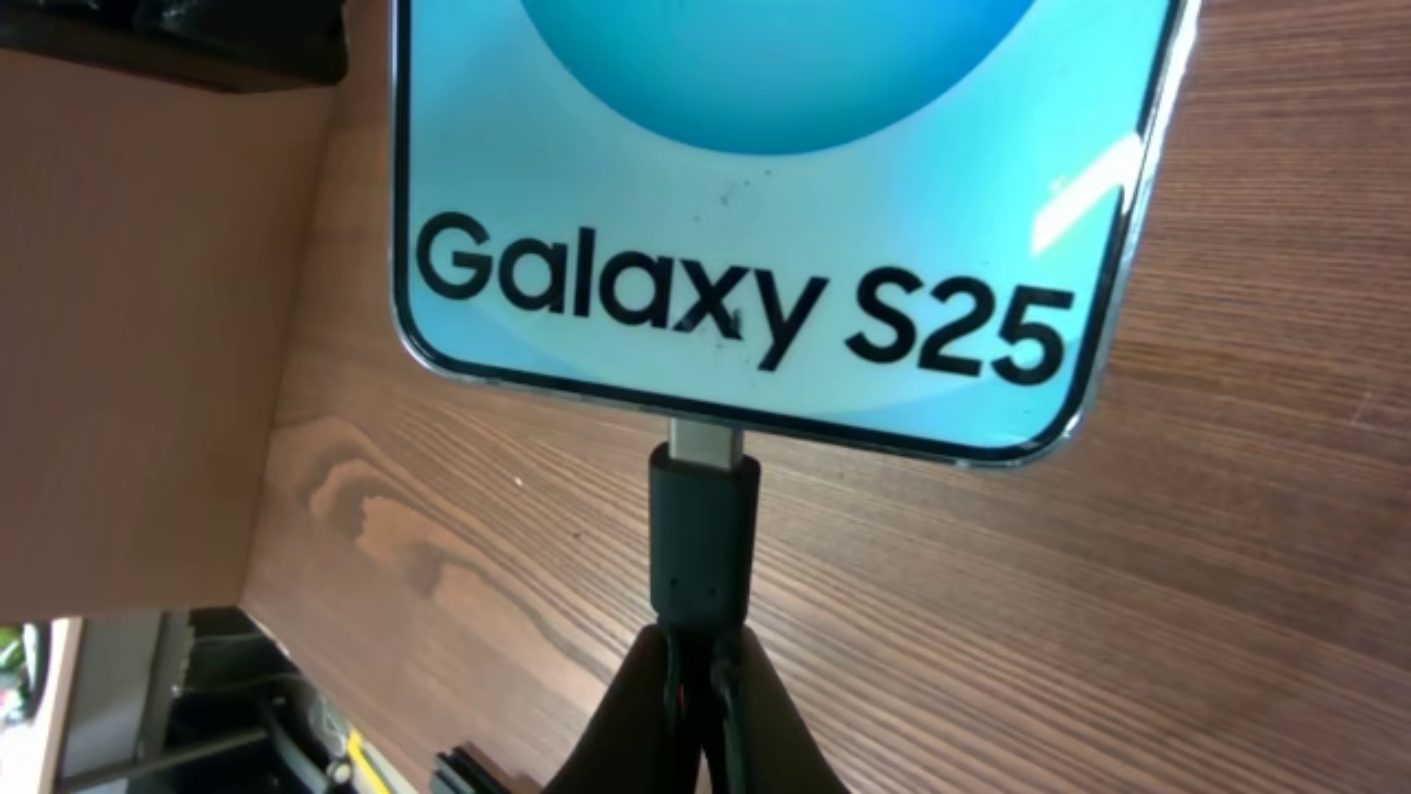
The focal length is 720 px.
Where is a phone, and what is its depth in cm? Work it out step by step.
Pixel: (766, 212)
Edge pixels: (395, 232), (1136, 232)
Apparent size = 1136 − 395 = 741 px
Actual size ≈ 6.6 cm
Depth = focal length × actual size / apparent size = 720 × 6.6 / 741 = 6.4 cm
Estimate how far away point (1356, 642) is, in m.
0.237
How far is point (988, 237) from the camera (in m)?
0.059
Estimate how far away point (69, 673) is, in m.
1.514
